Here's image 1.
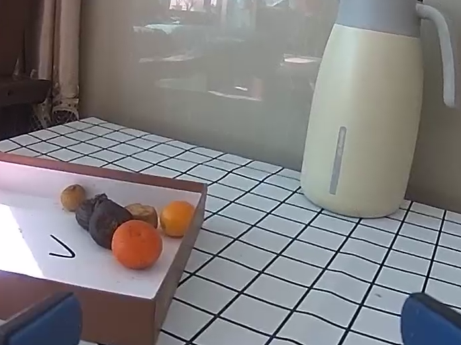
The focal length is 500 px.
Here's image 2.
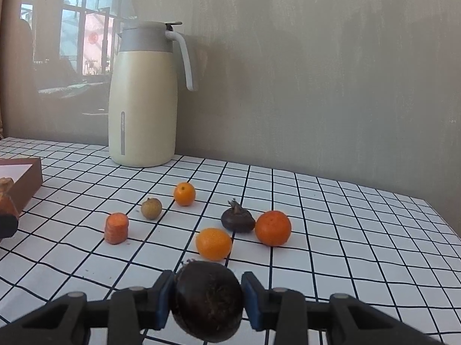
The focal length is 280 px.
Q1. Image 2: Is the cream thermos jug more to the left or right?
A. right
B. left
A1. B

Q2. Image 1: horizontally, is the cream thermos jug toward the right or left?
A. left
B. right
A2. B

